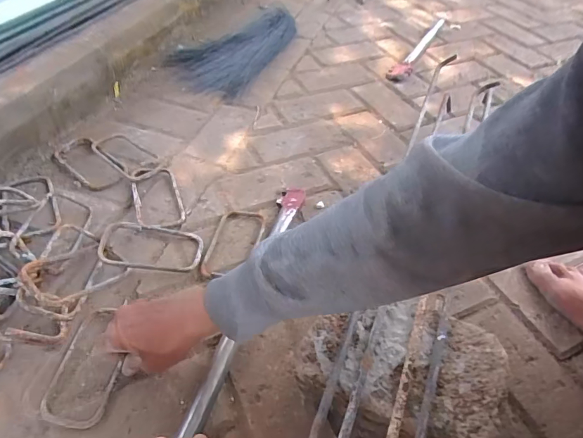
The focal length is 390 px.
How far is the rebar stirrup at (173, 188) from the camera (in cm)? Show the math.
Endpoints: (161, 165), (161, 226)
True size ≈ 10.7 cm
Apparent size = 226 − 165 = 61 px
Distance = focal length × true size ÷ apparent size = 390 × 10.7 ÷ 61 = 68.4 cm
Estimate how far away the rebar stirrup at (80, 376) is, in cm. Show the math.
Endpoints: (113, 309), (56, 426)
True size ≈ 16.2 cm
Apparent size = √((113 − 56)² + (426 − 309)²) = 130 px
Distance = focal length × true size ÷ apparent size = 390 × 16.2 ÷ 130 = 48.6 cm
